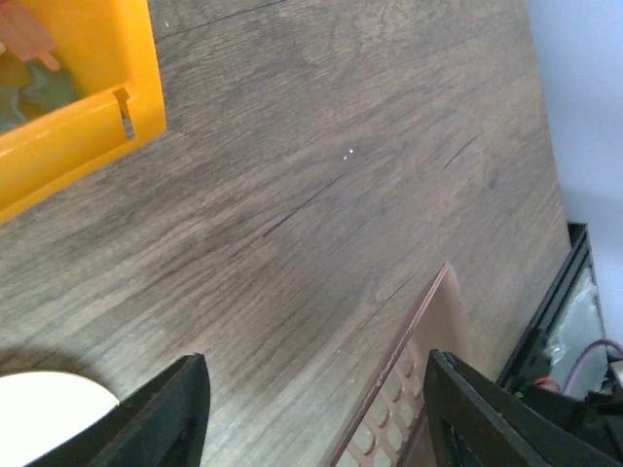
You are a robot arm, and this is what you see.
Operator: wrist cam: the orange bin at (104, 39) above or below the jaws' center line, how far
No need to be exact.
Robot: Up 78 mm.
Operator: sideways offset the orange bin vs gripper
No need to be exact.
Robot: Left 70 mm.
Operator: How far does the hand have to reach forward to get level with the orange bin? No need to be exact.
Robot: Approx. 68 mm.
